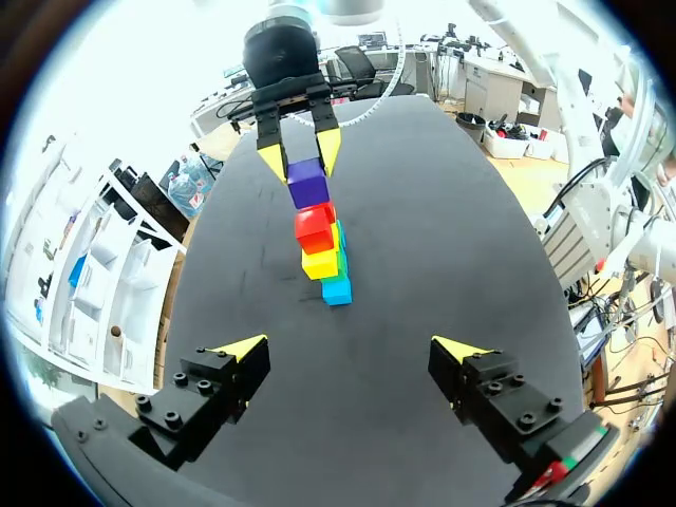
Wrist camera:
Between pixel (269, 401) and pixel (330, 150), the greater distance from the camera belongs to pixel (269, 401).
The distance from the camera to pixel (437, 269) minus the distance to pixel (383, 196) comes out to -0.084m.
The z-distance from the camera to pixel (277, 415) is 0.219m.
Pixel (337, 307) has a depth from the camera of 0.283m.
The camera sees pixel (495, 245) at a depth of 0.283m.
